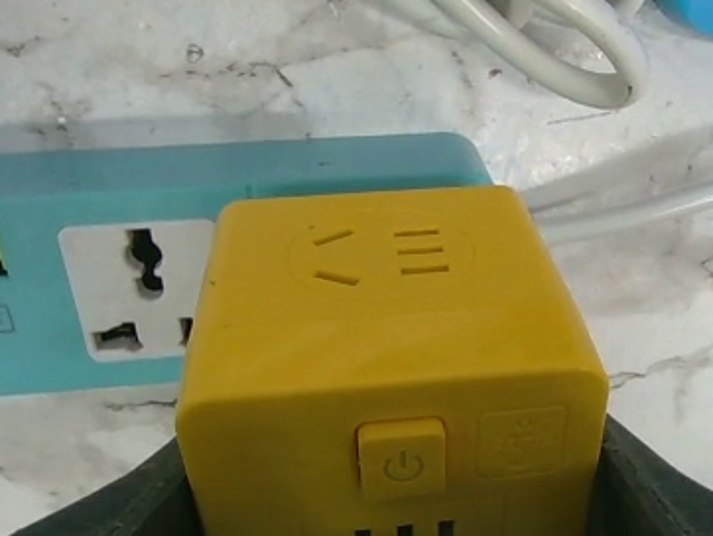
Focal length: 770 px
Input: Point (60,113) — depth?
Output: approx. 19.5 cm
Input: How far do you reckon the teal power strip @ (12,276) is from the yellow cube plug @ (387,306)?
Output: approx. 10.1 cm
Input: What's the range from the camera to the teal power strip @ (12,276)?
Output: approx. 17.8 cm
Input: Would you say the yellow cube plug @ (387,306) sits under 20 cm away from the camera?
Output: yes
Input: Judge whether point (493,235) lies more than 8 cm away from the camera.
Output: yes
Input: Measured from the camera, is point (562,48) farther than point (662,513)?
Output: yes
Input: Guess how far point (325,387) is from the lens.
Output: approx. 10.1 cm
Input: Let me know the depth of point (497,170).
Output: approx. 20.4 cm
